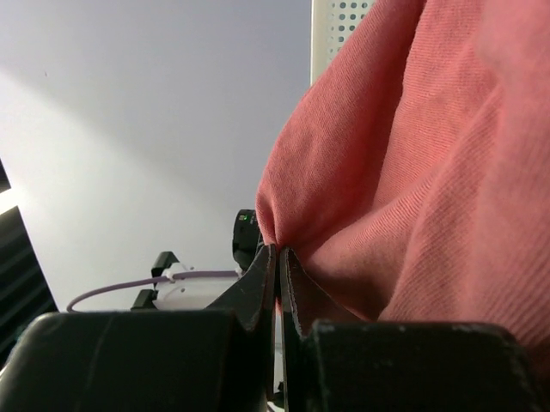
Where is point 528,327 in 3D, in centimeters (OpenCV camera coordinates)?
(4.6, 2.1, 6.2)

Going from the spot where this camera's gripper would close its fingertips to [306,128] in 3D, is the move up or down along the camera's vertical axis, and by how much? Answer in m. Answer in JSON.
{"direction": "up", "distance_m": 0.050}

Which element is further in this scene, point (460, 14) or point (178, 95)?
point (178, 95)

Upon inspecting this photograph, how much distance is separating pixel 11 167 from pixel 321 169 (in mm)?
947

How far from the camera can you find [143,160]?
76.5cm

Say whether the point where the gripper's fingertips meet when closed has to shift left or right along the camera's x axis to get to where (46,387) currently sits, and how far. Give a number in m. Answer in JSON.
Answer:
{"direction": "left", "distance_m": 0.019}

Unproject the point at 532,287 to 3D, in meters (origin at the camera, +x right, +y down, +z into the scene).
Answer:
(0.046, 0.014, 0.061)

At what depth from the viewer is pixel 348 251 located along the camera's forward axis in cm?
13.2

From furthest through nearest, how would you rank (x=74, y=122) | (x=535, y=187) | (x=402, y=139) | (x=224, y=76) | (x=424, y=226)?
(x=74, y=122) > (x=224, y=76) > (x=402, y=139) > (x=424, y=226) > (x=535, y=187)

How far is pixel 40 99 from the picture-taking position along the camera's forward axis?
0.72m

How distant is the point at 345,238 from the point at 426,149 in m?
0.04

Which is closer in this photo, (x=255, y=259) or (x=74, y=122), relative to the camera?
(x=255, y=259)

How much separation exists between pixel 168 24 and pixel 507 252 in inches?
27.97

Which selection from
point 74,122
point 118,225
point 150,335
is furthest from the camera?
point 118,225

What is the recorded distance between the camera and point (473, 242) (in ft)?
0.25

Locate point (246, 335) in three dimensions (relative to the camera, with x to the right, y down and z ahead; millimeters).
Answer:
(-5, 16, 44)

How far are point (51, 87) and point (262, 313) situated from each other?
0.84 metres

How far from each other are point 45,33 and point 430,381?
2.833 feet

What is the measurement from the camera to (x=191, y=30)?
0.62 meters

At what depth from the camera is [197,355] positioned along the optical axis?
0.03 m

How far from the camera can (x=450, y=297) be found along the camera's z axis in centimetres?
8.4

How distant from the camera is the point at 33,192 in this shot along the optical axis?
0.83 metres

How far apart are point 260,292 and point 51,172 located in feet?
2.94

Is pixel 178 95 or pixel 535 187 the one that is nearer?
pixel 535 187

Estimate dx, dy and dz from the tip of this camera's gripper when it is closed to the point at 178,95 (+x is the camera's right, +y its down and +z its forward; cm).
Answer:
(-21.0, -25.5, 53.8)

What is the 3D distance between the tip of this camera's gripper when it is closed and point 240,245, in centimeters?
18.8

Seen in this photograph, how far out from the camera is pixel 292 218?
0.14 meters
